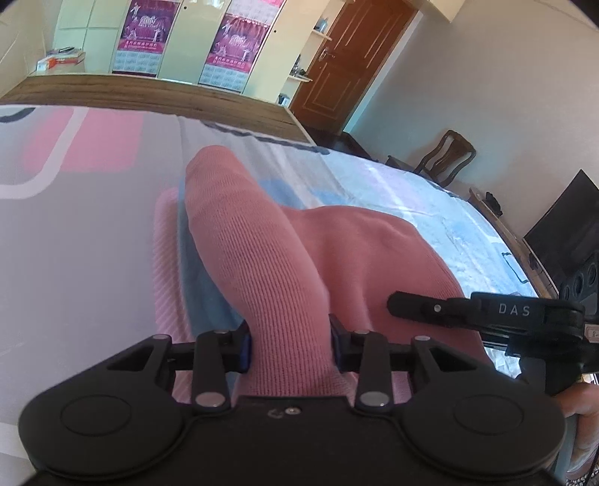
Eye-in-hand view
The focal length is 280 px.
Q1. I want to know how far the surface at (x=264, y=271) is from the camera. [metres] Tell me briefly.
A1. Somewhere near 0.13 m.

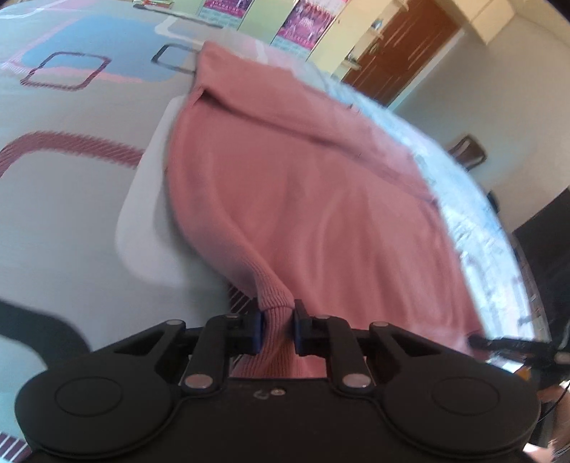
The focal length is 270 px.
Q2. I want to know how far the surface at (x=372, y=206) is from the camera. [metres] Tell me briefly.
A2. Somewhere near 0.31 m.

